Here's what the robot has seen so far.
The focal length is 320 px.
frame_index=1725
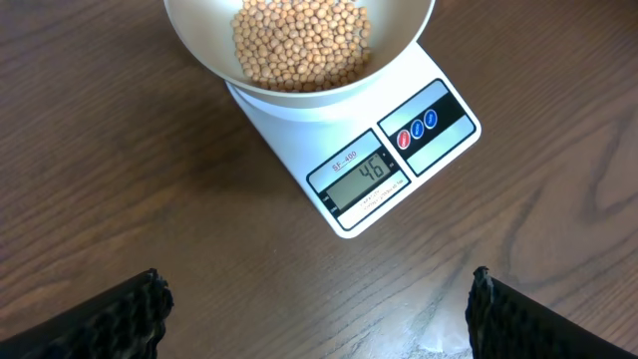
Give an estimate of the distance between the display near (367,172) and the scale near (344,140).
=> 3.1 centimeters
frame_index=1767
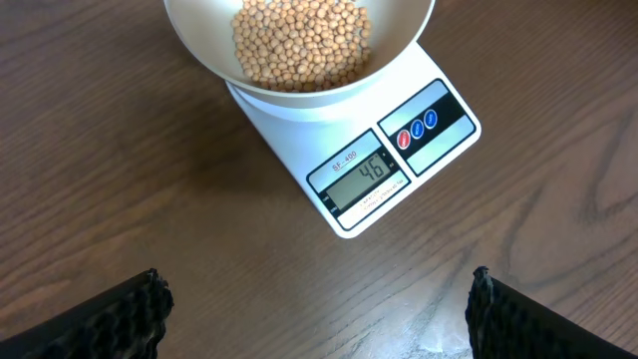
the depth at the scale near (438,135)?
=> 26.7 centimeters
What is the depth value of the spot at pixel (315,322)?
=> 25.5 centimeters
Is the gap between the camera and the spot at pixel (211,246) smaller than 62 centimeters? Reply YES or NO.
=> YES
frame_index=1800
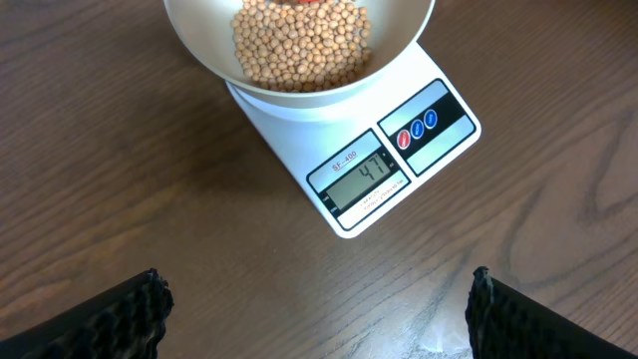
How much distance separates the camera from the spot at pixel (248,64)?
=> 24.1 centimeters
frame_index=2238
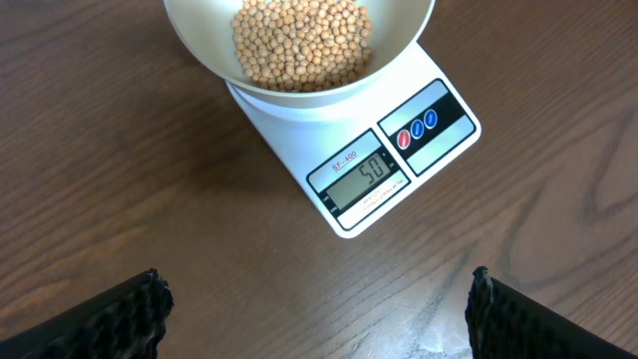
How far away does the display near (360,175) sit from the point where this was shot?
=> 25.8 centimeters
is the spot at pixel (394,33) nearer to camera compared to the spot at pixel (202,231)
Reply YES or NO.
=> YES
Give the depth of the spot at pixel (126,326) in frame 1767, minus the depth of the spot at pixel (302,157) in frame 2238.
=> -17.6 centimeters
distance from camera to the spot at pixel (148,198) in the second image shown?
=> 26.9 centimeters
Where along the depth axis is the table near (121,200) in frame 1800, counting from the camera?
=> 26.8 centimeters
